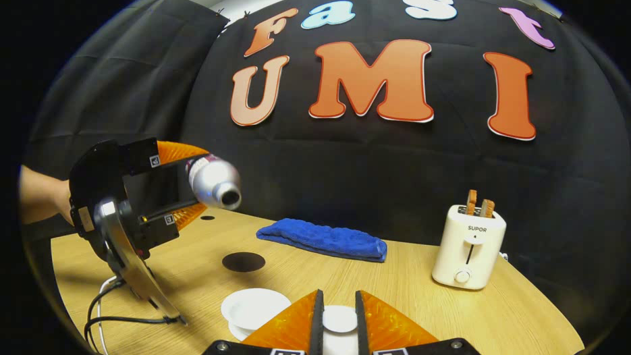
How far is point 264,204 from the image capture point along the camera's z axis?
2.591 ft

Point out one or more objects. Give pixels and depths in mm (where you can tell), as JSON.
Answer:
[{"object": "dark round coaster", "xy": [243, 262], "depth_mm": 429}, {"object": "wooden table", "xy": [416, 314], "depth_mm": 248}, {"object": "white lid", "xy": [339, 320], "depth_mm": 101}, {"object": "bottle", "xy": [215, 183]}, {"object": "black cable", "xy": [100, 319]}, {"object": "cream toaster", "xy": [468, 246], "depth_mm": 288}]

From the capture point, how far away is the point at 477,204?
451 mm

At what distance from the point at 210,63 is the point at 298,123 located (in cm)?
82.3

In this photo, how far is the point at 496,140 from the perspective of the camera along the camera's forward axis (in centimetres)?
39.6

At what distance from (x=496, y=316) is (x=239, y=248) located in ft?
1.948

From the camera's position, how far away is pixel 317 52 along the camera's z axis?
65.4 cm

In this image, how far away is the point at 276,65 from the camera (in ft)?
2.447

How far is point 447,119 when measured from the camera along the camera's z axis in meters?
0.466

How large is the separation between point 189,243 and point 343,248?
420 mm

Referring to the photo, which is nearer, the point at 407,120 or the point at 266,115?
the point at 407,120

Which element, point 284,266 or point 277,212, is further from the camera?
point 277,212

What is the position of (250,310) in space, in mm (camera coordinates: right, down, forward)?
(-84, 178, 204)

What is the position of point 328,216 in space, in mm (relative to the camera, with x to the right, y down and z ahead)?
(43, 144, 681)

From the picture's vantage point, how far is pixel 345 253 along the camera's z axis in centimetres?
49.5

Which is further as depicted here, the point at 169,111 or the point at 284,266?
the point at 169,111

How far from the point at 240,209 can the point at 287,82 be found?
1.946 feet

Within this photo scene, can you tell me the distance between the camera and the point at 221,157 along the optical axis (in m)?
0.902
